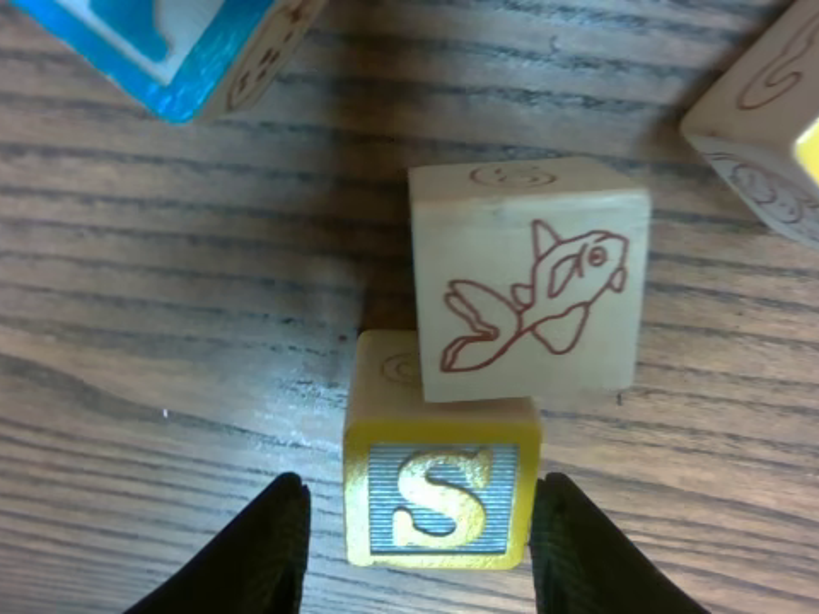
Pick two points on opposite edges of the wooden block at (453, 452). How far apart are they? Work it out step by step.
Physical size ≈ 3.0 cm
Edge pixels: (343, 445), (537, 458)
Size in pixels = √((537 - 343)² + (458 - 445)²) = 194 px
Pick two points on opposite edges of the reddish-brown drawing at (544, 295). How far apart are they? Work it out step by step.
Physical size ≈ 2.1 cm
Edge pixels: (444, 295), (601, 295)
Size in pixels = 601 - 444 = 157 px
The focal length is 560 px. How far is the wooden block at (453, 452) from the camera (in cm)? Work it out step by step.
Depth = focal length · physical size / size in pixels = 560 · 3.0 / 194 = 8.7 cm
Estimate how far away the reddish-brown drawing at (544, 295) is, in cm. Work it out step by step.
Depth = focal length · physical size / size in pixels = 560 · 2.1 / 157 = 7.5 cm
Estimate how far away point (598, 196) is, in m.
0.07
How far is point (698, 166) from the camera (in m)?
0.10
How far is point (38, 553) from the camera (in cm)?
12.9
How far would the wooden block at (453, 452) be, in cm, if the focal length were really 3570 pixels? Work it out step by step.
Depth = focal length · physical size / size in pixels = 3570 · 3.0 / 194 = 55.2 cm
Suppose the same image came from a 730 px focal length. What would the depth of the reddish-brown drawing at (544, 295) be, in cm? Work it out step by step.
Depth = focal length · physical size / size in pixels = 730 · 2.1 / 157 = 9.8 cm
